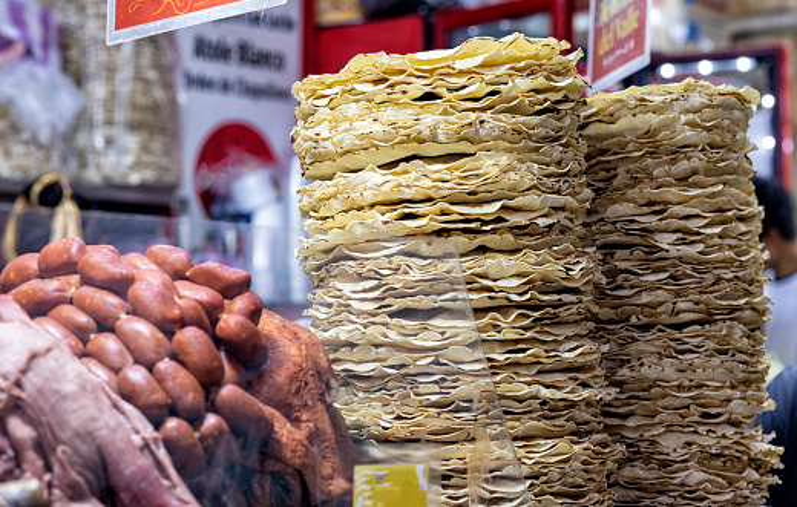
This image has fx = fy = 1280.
Input: how far away is the sausage at column 183, row 448 from the camera in this shot
Answer in m. Return JSON.
Output: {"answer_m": 1.21}
Input: the depth at the surface at column 115, row 16 (m)? Return JSON.
Output: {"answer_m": 1.48}
Input: Which has the larger distance to the camera, the surface at column 86, row 418 or the surface at column 324, row 163? Return JSON.
Output: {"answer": "surface at column 324, row 163"}
Input: For this image, determine the depth of the surface at column 330, row 319. Answer in m. Return JSON.
Output: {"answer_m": 1.61}
Input: Judging from the image, how far is the surface at column 115, row 16 from the sausage at column 183, row 448 (m)? Return JSON.
Output: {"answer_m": 0.55}
Input: Straight-line distance, the surface at column 330, row 319 to the surface at column 324, row 163 (m)? Return JSON.
Output: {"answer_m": 0.24}
